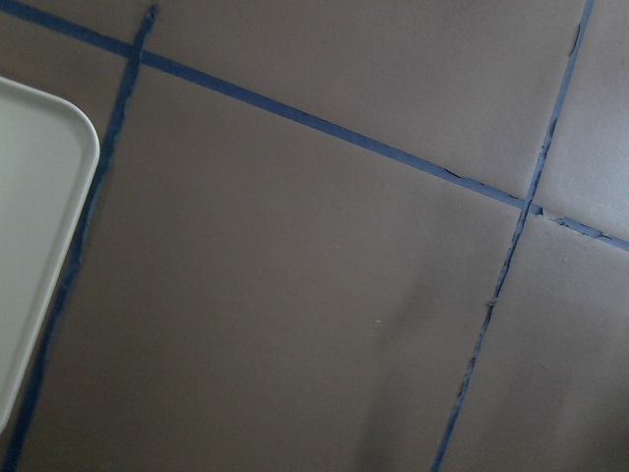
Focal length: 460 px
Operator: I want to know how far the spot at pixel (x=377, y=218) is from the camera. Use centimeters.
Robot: About 42.4 cm.
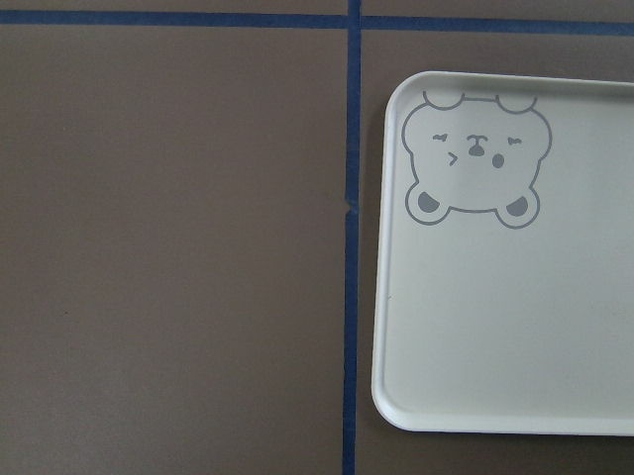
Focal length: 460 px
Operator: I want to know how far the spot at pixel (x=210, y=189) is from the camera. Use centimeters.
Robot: About 34.6 cm.
